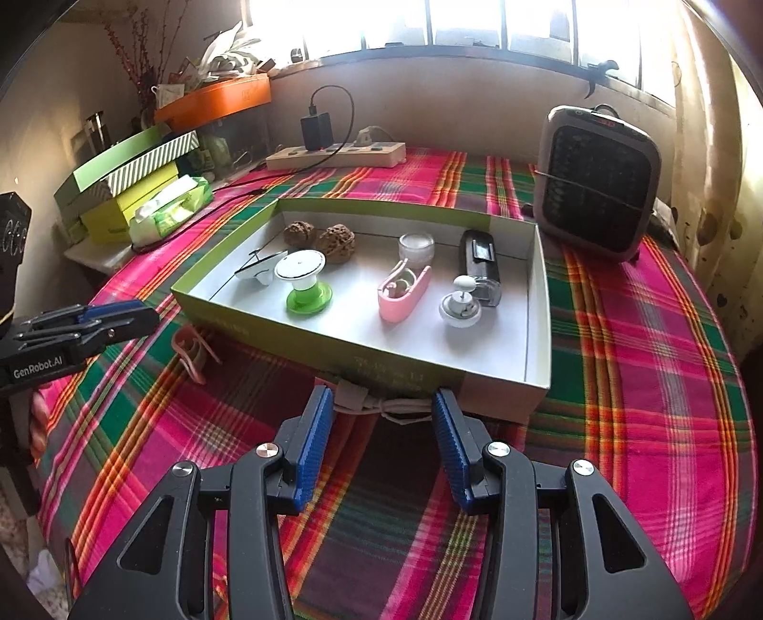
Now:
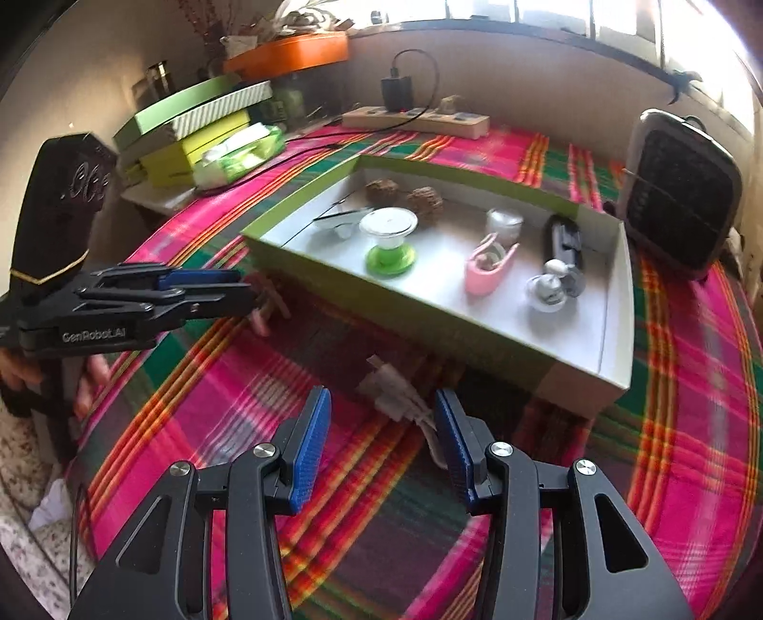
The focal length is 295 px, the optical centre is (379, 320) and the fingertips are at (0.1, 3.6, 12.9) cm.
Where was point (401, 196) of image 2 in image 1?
[318, 235]
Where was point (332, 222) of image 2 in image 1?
[252, 271]
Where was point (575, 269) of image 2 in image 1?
[488, 280]
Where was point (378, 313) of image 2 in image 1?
[301, 353]
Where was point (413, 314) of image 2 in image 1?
[331, 350]
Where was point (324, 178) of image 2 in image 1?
[246, 227]
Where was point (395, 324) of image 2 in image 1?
[317, 362]
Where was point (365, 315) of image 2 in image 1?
[289, 356]
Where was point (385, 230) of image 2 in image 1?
[294, 273]
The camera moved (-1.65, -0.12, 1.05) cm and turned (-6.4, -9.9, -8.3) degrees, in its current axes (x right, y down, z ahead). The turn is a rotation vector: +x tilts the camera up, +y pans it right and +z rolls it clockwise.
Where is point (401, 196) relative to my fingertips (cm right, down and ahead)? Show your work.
Match in image 1: (318, 235)
Lens distortion: too large to triangulate
Depth ≈ 24.8 cm
Right of the camera ≈ 2.0 cm
Down from the camera ≈ -11.1 cm
Offset = (right, down, depth) - fingertips = (2.0, -11.1, 24.8) - (0.1, 3.6, 12.9) = (1.9, -14.7, 11.9) cm
If I closed now, would that point be between the fingertips? no
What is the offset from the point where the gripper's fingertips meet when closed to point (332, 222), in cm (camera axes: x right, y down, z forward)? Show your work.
Match in image 1: (252, 271)
Lens distortion: too large to triangulate
Depth ≈ 20.4 cm
Right of the camera ≈ -3.4 cm
Down from the camera ≈ -7.1 cm
Offset = (right, down, depth) - fingertips = (-3.4, -7.1, 20.4) - (0.1, 3.6, 12.9) = (-3.5, -10.7, 7.5) cm
If I closed now, would that point be between the fingertips? no
